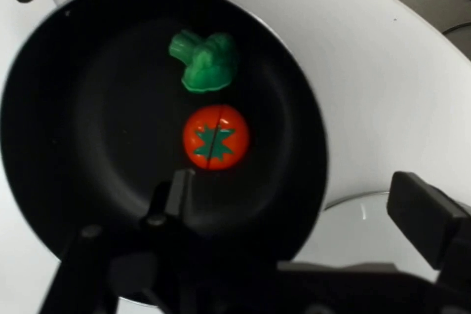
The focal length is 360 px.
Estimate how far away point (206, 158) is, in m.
0.312
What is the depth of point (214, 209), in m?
0.361
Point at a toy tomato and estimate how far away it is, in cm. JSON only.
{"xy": [216, 130], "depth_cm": 30.4}
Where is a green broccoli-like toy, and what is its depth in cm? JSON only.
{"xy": [208, 55], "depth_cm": 28.7}
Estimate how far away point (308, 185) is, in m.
0.288
